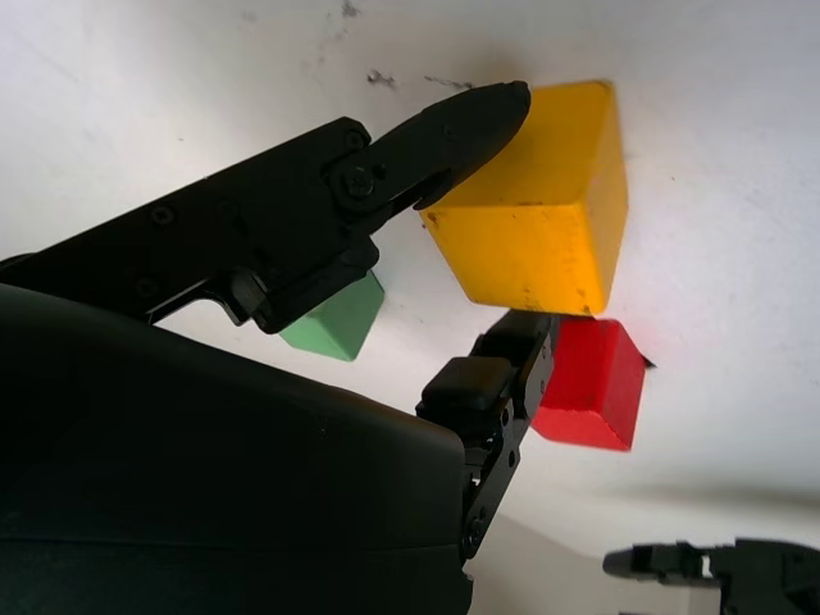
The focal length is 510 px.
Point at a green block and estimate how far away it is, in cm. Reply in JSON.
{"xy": [331, 329], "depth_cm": 26.0}
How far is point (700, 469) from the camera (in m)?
0.377
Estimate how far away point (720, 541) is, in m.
0.537
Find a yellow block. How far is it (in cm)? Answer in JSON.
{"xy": [528, 233], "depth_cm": 13.0}
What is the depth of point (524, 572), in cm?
114.5
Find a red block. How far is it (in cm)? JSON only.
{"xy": [591, 400], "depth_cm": 22.2}
